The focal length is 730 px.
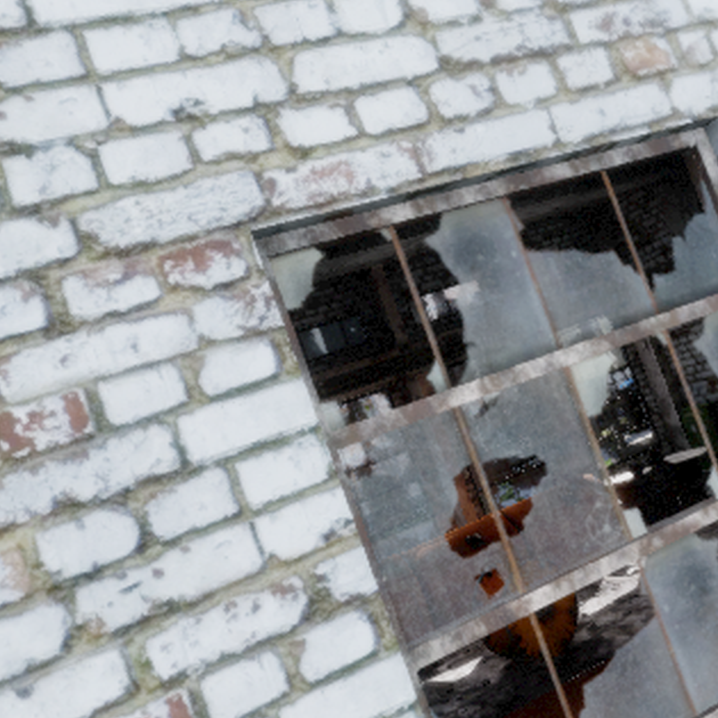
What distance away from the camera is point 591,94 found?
4.04 m

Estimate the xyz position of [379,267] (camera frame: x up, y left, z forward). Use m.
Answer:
(2.81, -0.66, 23.10)

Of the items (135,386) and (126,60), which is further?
(126,60)

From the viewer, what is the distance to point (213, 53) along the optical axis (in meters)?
3.44

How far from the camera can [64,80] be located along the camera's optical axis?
127 inches

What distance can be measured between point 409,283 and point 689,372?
998 centimetres

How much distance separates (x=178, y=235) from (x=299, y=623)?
5.73 feet

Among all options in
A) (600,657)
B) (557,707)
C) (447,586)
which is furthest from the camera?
(447,586)

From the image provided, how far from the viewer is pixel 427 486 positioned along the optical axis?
22655 mm

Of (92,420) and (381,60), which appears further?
(381,60)

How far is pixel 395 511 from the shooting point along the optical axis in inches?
1580

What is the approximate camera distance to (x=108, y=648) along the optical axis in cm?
281

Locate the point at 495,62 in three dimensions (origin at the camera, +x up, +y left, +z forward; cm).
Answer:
(154, -72, 389)

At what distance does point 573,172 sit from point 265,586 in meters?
2.75

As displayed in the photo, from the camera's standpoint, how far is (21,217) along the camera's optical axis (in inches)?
120

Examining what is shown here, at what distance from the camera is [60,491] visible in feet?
9.44

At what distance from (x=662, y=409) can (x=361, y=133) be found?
24.6 metres

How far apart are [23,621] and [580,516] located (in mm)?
17975

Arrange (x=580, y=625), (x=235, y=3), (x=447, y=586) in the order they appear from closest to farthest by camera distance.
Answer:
1. (x=235, y=3)
2. (x=580, y=625)
3. (x=447, y=586)

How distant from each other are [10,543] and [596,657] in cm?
1293

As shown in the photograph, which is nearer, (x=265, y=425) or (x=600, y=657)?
(x=265, y=425)

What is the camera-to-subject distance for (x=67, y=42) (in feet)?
10.7

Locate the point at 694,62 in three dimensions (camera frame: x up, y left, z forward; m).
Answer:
(1.71, -1.95, 4.30)
